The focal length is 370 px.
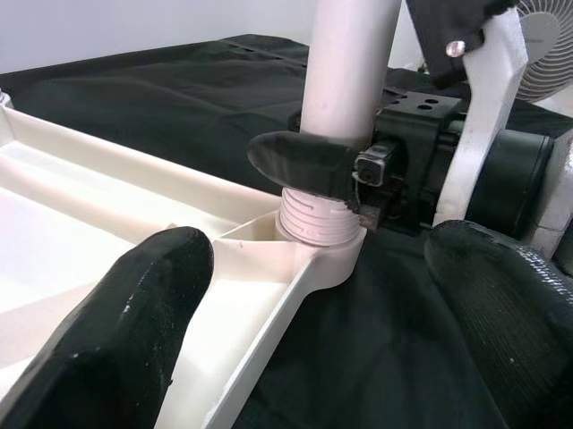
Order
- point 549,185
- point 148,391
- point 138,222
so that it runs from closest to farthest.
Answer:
point 148,391, point 549,185, point 138,222

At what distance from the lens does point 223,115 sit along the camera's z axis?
41.6 cm

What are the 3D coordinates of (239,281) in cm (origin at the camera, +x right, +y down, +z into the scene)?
(-2.6, 3.6, 19.2)

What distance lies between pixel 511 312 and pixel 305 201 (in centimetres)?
11.8

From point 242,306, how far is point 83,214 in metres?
0.130

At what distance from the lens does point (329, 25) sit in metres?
0.144

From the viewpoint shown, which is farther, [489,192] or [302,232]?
[302,232]

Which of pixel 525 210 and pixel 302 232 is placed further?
pixel 302 232

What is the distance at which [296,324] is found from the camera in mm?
199

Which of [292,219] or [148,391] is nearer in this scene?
[148,391]

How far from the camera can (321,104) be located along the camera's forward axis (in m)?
0.157

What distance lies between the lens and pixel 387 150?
134mm

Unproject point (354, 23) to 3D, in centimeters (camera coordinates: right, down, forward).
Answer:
(2.5, -7.4, 13.9)

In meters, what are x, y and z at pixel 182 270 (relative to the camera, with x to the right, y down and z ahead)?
(-0.023, 0.012, 0.079)

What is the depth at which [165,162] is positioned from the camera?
0.796ft

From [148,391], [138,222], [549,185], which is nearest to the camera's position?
[148,391]

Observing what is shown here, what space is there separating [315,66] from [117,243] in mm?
157

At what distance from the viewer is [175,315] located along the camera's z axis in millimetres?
74

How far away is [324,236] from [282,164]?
0.154ft

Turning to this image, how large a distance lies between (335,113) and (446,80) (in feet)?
0.160

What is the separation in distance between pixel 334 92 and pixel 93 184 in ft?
0.619

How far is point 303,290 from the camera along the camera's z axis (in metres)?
0.185

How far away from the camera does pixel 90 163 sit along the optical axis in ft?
0.860
